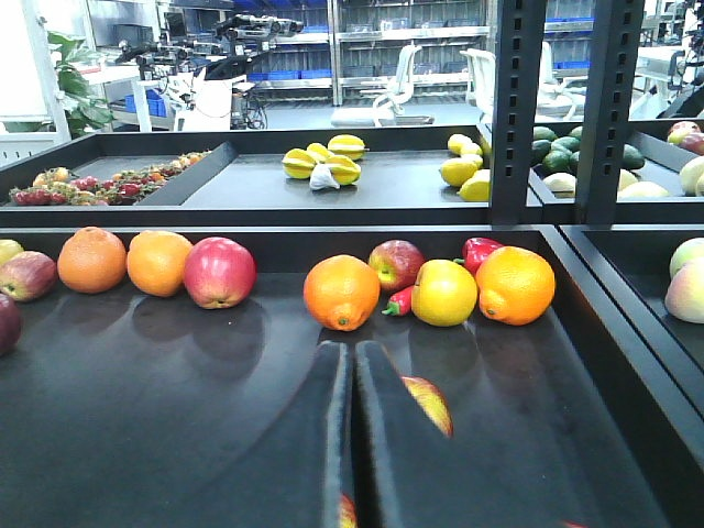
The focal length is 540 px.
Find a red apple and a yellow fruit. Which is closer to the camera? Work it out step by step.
Red apple: at (221, 266), depth ≈ 71.6 cm
Yellow fruit: at (299, 164), depth ≈ 132.9 cm
Compare the depths: 71.6 < 132.9
Closer to the camera: red apple
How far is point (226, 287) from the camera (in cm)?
72.0
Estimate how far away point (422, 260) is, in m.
0.761
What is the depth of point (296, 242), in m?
0.835
